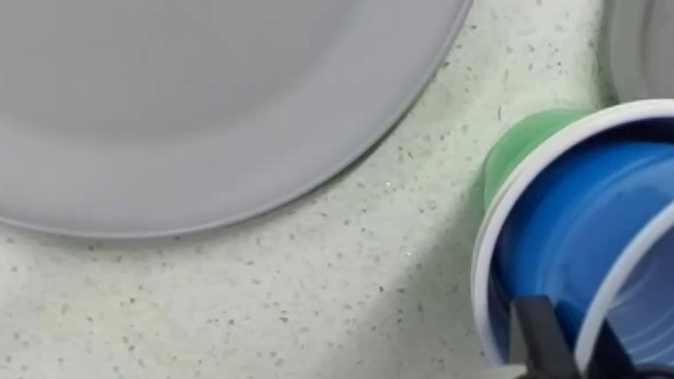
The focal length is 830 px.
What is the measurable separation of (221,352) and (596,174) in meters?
0.207

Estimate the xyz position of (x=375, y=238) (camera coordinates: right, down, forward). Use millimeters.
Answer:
(16, 20, 334)

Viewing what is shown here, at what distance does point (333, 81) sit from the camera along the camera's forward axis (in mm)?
307

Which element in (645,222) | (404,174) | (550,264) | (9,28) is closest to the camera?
(645,222)

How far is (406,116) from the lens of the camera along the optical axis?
32.2 cm

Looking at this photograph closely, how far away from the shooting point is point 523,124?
31.2 cm

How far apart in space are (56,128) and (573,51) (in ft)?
0.634

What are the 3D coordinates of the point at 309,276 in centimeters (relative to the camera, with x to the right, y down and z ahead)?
(-1.1, 3.6, 33.7)

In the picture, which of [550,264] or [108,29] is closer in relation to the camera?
[550,264]

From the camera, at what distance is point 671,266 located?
0.731 ft

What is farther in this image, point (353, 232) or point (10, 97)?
point (353, 232)

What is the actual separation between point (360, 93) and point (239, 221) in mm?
66

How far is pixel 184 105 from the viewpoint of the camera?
0.309m

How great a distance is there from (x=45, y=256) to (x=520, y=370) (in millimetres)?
238

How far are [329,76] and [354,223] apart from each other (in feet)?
0.199

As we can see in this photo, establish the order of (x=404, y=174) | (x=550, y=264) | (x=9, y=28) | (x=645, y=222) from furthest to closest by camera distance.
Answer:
(x=404, y=174) > (x=9, y=28) > (x=550, y=264) > (x=645, y=222)

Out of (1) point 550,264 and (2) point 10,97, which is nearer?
(1) point 550,264

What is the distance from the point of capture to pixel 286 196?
1.030 ft

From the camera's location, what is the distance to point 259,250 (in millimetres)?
333

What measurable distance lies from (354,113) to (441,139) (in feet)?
0.127

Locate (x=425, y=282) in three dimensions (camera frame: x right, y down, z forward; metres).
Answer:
(0.037, 0.039, 0.341)

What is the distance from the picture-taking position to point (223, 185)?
31.3 cm

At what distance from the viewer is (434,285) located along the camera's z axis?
34.1 cm
